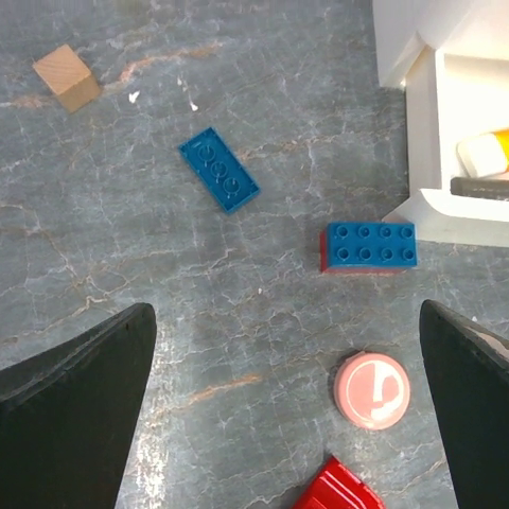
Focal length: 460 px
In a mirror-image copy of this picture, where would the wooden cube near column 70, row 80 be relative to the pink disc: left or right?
right

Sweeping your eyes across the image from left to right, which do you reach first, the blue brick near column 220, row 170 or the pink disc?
the blue brick

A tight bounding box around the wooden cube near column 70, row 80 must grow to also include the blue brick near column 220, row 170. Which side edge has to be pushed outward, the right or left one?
right

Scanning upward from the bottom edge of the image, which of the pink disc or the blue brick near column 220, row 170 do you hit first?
the pink disc

